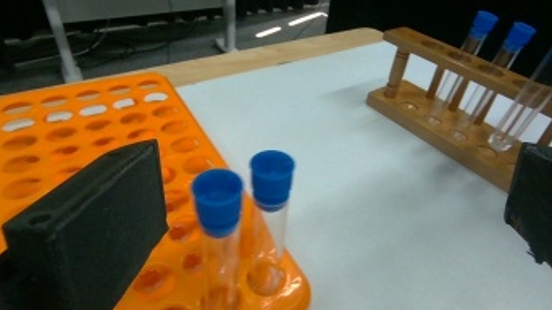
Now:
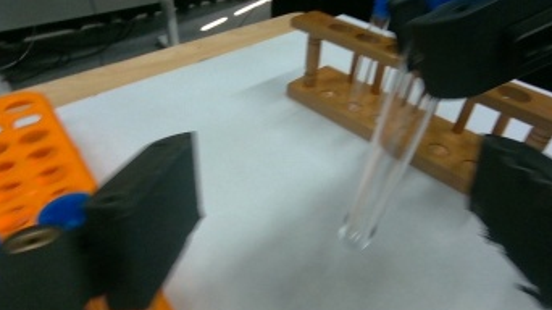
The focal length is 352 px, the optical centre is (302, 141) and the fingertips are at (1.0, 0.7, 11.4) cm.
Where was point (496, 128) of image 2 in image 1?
out of view
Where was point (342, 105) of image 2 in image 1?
[422, 118]
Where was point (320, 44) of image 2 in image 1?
[408, 58]
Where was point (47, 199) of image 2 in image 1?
[186, 163]
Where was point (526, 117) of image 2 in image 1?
out of view
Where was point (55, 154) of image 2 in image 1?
[184, 128]
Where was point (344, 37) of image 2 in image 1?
[436, 54]
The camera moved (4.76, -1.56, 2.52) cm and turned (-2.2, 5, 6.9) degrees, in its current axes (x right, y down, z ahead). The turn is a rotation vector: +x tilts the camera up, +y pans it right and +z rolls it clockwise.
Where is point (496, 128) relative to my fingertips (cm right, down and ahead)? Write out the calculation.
Same point in image 1: out of view, so can't triangulate
Estimated depth ≈ 29.9 cm
Right of the camera = (x − centre x) × depth / focal length = (496 − 302) × 29.9 / 352 = 16.5 cm
Down from the camera = (y − centre y) × depth / focal length = (128 − 141) × 29.9 / 352 = -1.1 cm
Offset = (right, down, depth) − fingertips = (16.5, -1.1, 29.9) − (1.0, 0.7, 11.4) = (15.5, -1.8, 18.5) cm
If I closed now, would that point be between the fingertips? no
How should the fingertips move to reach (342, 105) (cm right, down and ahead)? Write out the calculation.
Same point in image 1: (422, 118)
Lens distortion: small
With the camera's turn undone = (422, 118) rotated by (2.2, -5, -6.9) degrees = (385, 93)
Parallax in x = 385 − 342 = 43 px
Pixels from centre = 385 − 302 = 83 px
Depth = (focal length × move right − pixels from centre × move ahead) / parallax = (352 × 4.76 − 83 × 2.52) / 43 = (1675.52 − 209.16) / 43 = 1466.36 / 43 = 34.1 cm
Right of the camera = (x − centre x) × depth / focal length = (342 − 302) × 34.1 / 352 = 3.9 cm
Down from the camera = (y − centre y) × depth / focal length = (105 − 141) × 34.1 / 352 = -3.5 cm
Offset = (right, down, depth) − fingertips = (3.9, -3.5, 34.1) − (1.0, 0.7, 11.4) = (2.9, -4.2, 22.7) cm
If I closed now, would that point be between the fingertips? no
